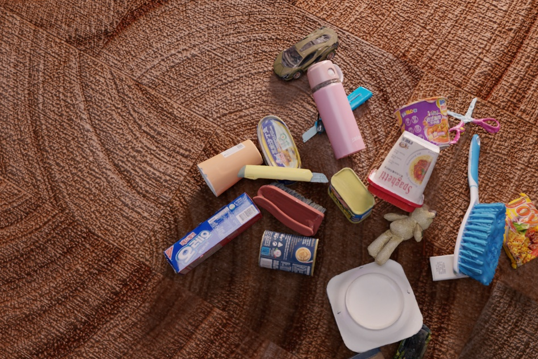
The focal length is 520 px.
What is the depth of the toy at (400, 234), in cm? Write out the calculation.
Edge pixels: (368, 252), (435, 210)
Real size parallel to the image plane ≈ 15.8 cm
Apparent size = √((435 − 368)² + (252 − 210)²) = 79 px
Depth = focal length × real size ÷ apparent size = 520 × 15.8 ÷ 79 = 104.0 cm
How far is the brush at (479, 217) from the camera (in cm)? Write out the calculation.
Edge pixels: (477, 134), (456, 273)
Real size parallel to the image plane ≈ 27.7 cm
Apparent size = √((477 − 456)² + (273 − 134)²) = 141 px
Depth = focal length × real size ÷ apparent size = 520 × 27.7 ÷ 141 = 102.2 cm
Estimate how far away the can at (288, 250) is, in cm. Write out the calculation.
Edge pixels: (260, 247), (315, 257)
Real size parallel to the image plane ≈ 11.2 cm
Apparent size = √((315 − 260)² + (257 − 247)²) = 56 px
Depth = focal length × real size ÷ apparent size = 520 × 11.2 ÷ 56 = 104.0 cm
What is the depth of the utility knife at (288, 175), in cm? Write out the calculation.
Edge pixels: (238, 171), (326, 176)
Real size parallel to the image plane ≈ 17.6 cm
Apparent size = √((326 − 238)² + (176 − 171)²) = 88 px
Depth = focal length × real size ÷ apparent size = 520 × 17.6 ÷ 88 = 104.0 cm
